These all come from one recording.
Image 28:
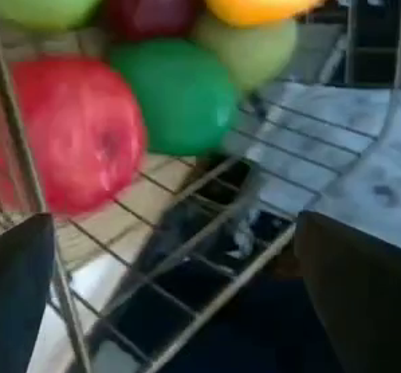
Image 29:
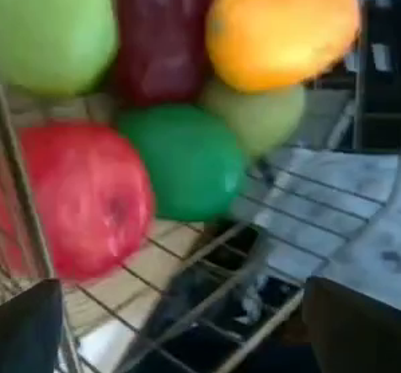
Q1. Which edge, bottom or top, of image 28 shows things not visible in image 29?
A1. bottom

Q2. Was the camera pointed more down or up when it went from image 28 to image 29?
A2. up

